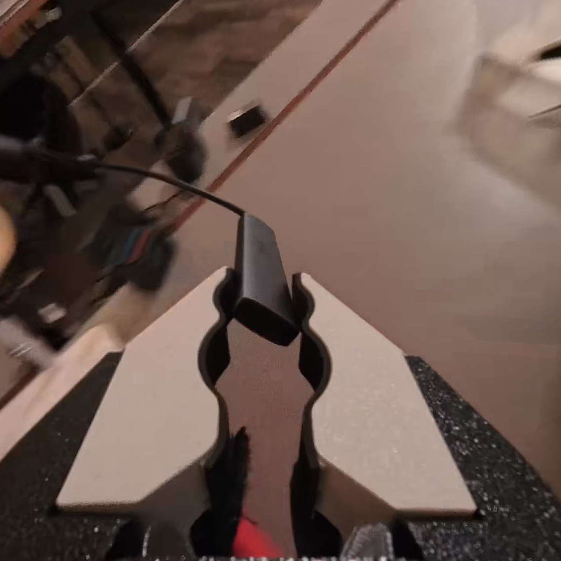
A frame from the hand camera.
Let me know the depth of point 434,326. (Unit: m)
0.343 metres
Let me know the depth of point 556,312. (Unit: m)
0.313 metres
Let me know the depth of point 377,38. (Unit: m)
0.649 metres
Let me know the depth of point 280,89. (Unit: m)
0.683 metres
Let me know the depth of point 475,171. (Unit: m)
0.425 metres
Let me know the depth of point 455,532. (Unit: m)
0.058 metres
